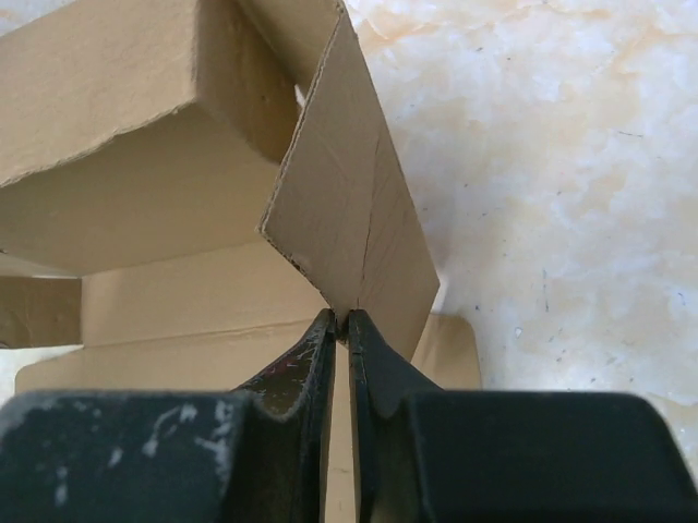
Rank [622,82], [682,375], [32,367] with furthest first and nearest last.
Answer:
1. [32,367]
2. [622,82]
3. [682,375]

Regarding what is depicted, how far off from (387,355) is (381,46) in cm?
26.1

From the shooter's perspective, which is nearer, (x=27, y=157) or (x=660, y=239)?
(x=27, y=157)

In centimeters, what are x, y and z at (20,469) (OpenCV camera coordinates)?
(-2.4, 1.5, 3.1)

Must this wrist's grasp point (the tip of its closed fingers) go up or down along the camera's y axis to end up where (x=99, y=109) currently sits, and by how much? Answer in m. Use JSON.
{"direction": "up", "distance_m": 0.067}

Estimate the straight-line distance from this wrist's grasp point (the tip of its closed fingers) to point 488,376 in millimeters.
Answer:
136

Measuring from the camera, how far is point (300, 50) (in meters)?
0.14

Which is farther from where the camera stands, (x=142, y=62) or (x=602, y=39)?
(x=602, y=39)

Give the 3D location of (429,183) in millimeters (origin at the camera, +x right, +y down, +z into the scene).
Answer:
(51, -52, 272)

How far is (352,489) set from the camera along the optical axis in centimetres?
26.1

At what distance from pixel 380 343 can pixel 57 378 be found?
0.35 m

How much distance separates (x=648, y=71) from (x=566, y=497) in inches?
11.41

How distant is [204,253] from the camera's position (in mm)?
316

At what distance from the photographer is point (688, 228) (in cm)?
22.5

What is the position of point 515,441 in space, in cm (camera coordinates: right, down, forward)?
(1.3, 1.4, 3.3)

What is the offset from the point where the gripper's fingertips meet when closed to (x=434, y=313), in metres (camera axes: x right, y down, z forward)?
(0.056, 0.009, 0.112)

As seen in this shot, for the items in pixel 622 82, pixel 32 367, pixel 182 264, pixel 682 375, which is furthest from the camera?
pixel 32 367

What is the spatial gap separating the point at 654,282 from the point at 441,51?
0.625 feet

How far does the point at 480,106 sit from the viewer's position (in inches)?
10.56

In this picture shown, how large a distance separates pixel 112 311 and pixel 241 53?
0.28 m

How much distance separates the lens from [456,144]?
27.0 centimetres

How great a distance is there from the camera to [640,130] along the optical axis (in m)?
0.24

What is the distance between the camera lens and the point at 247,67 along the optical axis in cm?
13.7

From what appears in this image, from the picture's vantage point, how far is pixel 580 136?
247 millimetres

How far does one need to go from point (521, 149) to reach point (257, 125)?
17.7 centimetres

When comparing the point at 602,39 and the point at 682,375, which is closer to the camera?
the point at 682,375

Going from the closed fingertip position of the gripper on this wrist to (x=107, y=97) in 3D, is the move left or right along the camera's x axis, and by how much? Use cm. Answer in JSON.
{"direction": "left", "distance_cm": 6.9}
